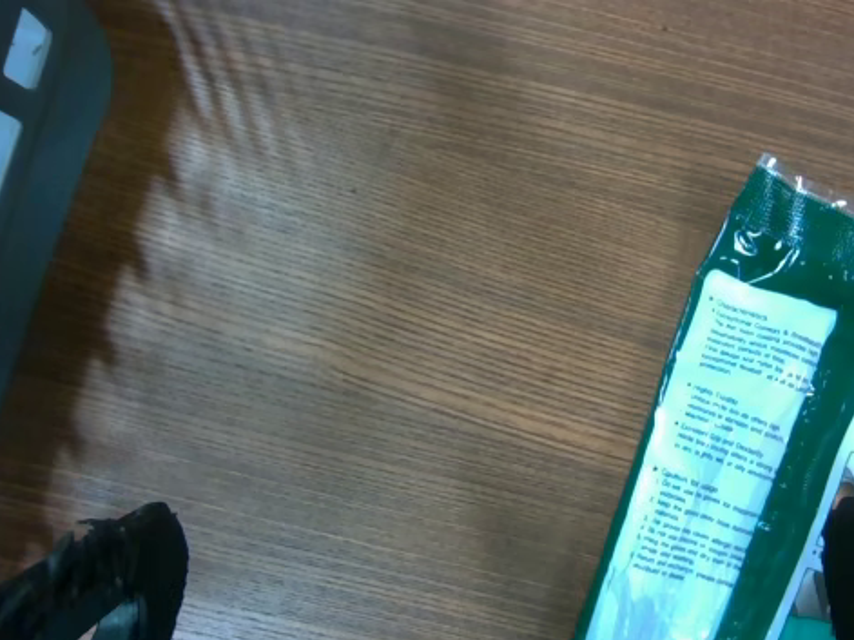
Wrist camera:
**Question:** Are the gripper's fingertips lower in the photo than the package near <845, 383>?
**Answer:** yes

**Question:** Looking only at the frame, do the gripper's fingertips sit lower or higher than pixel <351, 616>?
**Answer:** higher

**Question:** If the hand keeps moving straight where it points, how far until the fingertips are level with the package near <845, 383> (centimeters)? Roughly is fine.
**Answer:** approximately 12 cm

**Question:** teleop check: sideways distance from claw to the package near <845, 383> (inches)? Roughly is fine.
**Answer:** right 5 in

